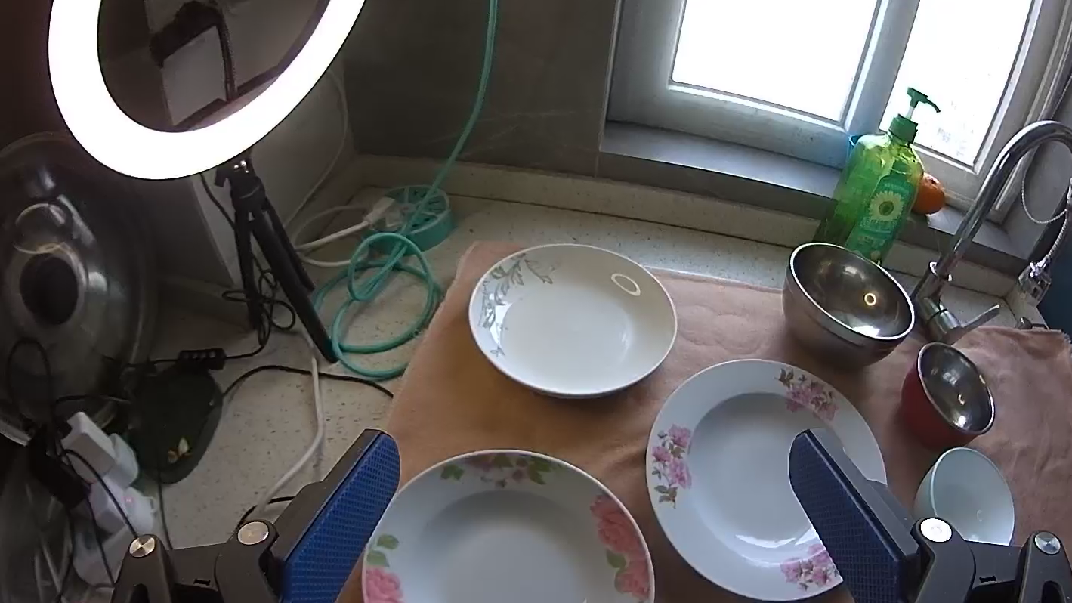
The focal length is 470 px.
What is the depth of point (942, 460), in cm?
28.6
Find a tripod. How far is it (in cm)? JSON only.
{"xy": [267, 230], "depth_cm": 31.6}
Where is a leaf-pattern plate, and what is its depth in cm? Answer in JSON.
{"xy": [571, 319], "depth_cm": 42.9}
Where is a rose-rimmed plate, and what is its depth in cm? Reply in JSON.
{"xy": [508, 581], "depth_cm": 25.5}
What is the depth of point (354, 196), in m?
0.587
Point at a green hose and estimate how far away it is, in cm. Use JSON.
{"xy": [377, 286], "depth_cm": 46.7}
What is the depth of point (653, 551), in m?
0.283
